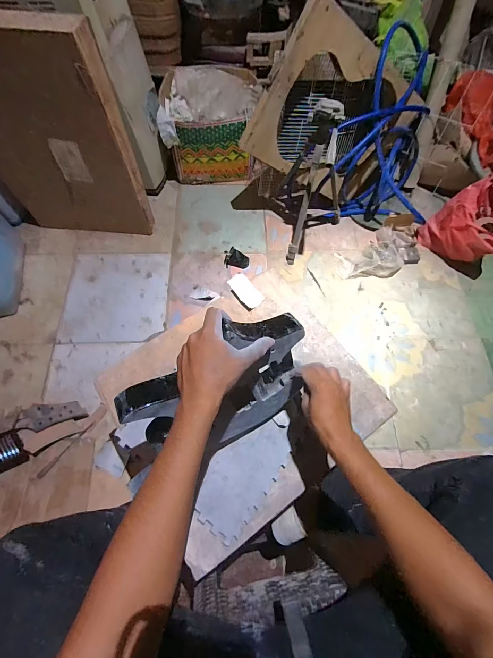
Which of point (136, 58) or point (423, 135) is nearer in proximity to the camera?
point (136, 58)

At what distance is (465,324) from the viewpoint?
1.188 m

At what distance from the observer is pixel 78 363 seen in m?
1.098

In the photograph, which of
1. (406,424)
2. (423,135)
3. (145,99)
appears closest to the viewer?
(406,424)

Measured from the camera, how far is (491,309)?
1.235 meters

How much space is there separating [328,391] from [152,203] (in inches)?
48.23

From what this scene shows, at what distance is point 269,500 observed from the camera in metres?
0.576

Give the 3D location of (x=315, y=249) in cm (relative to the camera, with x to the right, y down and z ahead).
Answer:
(29.3, -34.1, 131.0)

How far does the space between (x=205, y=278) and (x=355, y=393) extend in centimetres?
78.4

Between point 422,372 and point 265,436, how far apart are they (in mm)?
772

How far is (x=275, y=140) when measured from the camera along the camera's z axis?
1069 mm

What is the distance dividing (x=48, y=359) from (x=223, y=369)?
992 mm

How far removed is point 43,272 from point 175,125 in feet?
2.544

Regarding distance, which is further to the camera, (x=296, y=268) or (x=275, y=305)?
(x=296, y=268)

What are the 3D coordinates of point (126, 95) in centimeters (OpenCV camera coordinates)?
(-40.5, -79.0, 103.9)

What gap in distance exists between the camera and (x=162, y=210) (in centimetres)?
135.0

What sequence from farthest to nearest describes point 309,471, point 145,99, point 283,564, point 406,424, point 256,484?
point 145,99 → point 406,424 → point 283,564 → point 309,471 → point 256,484

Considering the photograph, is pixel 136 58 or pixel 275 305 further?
pixel 136 58

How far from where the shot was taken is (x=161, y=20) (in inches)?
46.94

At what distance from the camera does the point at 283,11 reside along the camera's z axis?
1190mm

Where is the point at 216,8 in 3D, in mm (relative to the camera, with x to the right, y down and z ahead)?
(-117, -1252, 1200)

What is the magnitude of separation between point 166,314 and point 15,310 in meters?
0.577

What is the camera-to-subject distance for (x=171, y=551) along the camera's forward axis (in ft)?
0.952
